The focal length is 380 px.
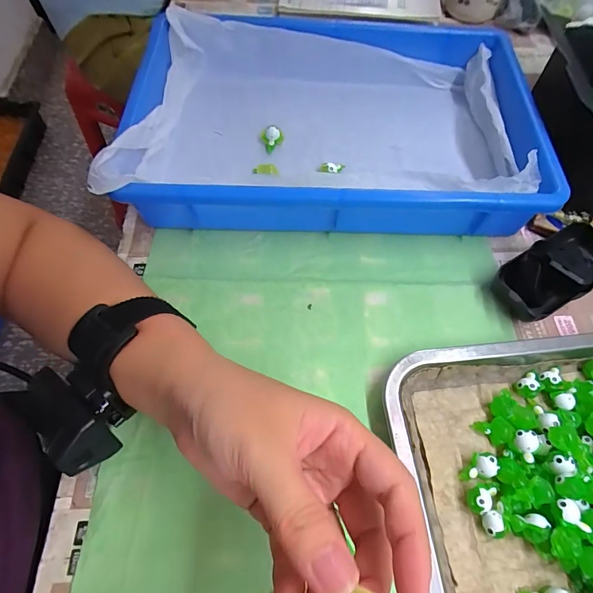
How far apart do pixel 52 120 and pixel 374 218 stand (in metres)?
2.20

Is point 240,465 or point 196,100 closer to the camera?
point 240,465

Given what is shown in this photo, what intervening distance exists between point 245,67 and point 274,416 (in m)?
0.44

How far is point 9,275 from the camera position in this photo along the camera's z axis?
0.27 meters

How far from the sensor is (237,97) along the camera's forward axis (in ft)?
1.49

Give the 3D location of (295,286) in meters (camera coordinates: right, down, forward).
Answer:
(0.000, -0.007, 0.323)

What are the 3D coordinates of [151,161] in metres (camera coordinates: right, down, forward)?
(-0.127, -0.118, 0.351)

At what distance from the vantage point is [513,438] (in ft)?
0.79

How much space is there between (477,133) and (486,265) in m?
0.17

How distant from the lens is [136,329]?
22.3cm

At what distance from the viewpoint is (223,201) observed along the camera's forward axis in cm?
29.9

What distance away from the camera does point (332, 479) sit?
0.576 ft

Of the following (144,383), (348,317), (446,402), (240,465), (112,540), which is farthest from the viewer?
(348,317)

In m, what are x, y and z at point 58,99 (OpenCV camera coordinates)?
(-1.121, -0.930, 1.923)

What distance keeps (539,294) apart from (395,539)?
0.24 metres

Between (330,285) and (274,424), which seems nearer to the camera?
(274,424)

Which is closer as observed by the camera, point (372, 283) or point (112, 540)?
point (112, 540)

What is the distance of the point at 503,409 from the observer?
0.825ft

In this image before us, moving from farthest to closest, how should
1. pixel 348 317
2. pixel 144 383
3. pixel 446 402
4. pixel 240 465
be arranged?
1. pixel 348 317
2. pixel 446 402
3. pixel 144 383
4. pixel 240 465

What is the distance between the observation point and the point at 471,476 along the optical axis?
0.24 meters

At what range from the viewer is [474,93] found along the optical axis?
40.4cm

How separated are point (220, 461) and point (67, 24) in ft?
3.54

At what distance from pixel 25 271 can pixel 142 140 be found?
5.76 inches
